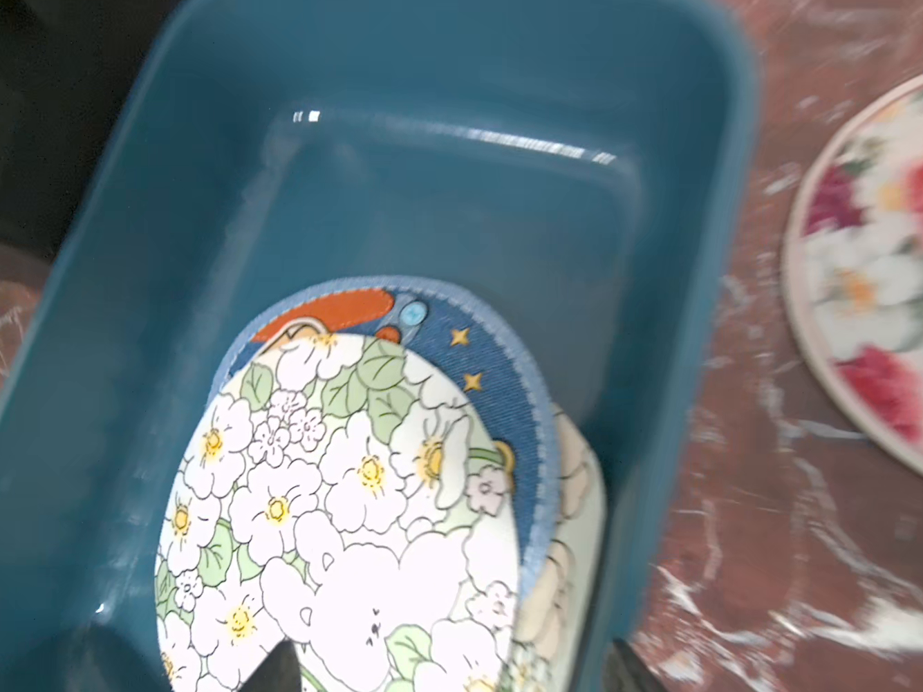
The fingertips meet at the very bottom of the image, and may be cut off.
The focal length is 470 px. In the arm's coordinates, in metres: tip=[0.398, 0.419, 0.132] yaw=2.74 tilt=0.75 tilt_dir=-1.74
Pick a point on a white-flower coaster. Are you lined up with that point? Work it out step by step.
White-flower coaster: at (339, 535)
Going straight down, the gripper lands at: (491, 607)
Offset right in the picture ~ -0.066 m
Offset up in the picture ~ 0.022 m
Picture right, in the arm's axes = (cos(yaw), sin(yaw)) = (cos(2.74), sin(2.74)) = (-0.920, 0.391)
Picture up, in the arm's axes = (-sin(yaw), cos(yaw)) = (-0.391, -0.920)
Move = offset right * picture right + offset up * picture up = -0.066 * (-0.920, 0.391) + 0.022 * (-0.391, -0.920) = (0.052, -0.046) m
Goal = tip + move = (0.398, 0.419) + (0.052, -0.046) = (0.450, 0.373) m
Distance to move = sqrt(0.052**2 + (-0.046)**2) = 0.069 m
Lined up (within 0.02 m)? 0.069 >= 0.02, so no
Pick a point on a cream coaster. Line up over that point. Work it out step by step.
Cream coaster: at (576, 491)
Going straight down, the gripper lands at: (491, 607)
Offset right in the picture ~ 0.031 m
Offset up in the picture ~ 0.037 m
Picture right, in the arm's axes = (cos(yaw), sin(yaw)) = (cos(2.74), sin(2.74)) = (-0.920, 0.391)
Picture up, in the arm's axes = (-sin(yaw), cos(yaw)) = (-0.391, -0.920)
Move = offset right * picture right + offset up * picture up = 0.031 * (-0.920, 0.391) + 0.037 * (-0.391, -0.920) = (-0.043, -0.022) m
Goal = tip + move = (0.398, 0.419) + (-0.043, -0.022) = (0.355, 0.397) m
Distance to move = sqrt((-0.043)**2 + (-0.022)**2) = 0.048 m
Lined up before the move (within 0.02 m)? 0.048 >= 0.02, so no
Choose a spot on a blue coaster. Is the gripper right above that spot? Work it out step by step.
Blue coaster: at (504, 369)
Going straight down, the gripper lands at: (491, 607)
Offset right in the picture ~ 0.005 m
Offset up in the picture ~ 0.085 m
Picture right, in the arm's axes = (cos(yaw), sin(yaw)) = (cos(2.74), sin(2.74)) = (-0.920, 0.391)
Picture up, in the arm's axes = (-sin(yaw), cos(yaw)) = (-0.391, -0.920)
Move = offset right * picture right + offset up * picture up = 0.005 * (-0.920, 0.391) + 0.085 * (-0.391, -0.920) = (-0.038, -0.076) m
Goal = tip + move = (0.398, 0.419) + (-0.038, -0.076) = (0.360, 0.343) m
Distance to move = sqrt((-0.038)**2 + (-0.076)**2) = 0.085 m
Lined up (within 0.02 m)? 0.085 >= 0.02, so no
